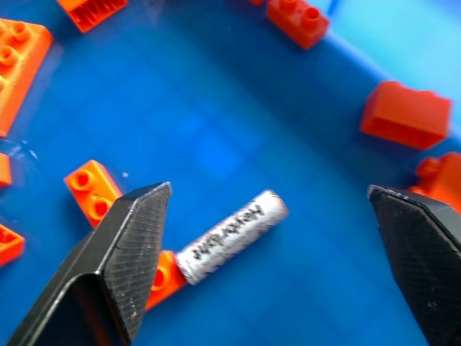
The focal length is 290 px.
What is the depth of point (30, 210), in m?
0.12
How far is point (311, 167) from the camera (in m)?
0.13
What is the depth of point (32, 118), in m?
0.14
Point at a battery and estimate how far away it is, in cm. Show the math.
Position in the image: (234, 233)
Opposite edges: (181, 272), (281, 200)
Size in pixels = √((281 - 181)² + (272 - 200)²) = 123 px
Real size ≈ 4.7 cm
Distance = focal length × real size / size in pixels = 290 × 4.7 / 123 = 11.1 cm
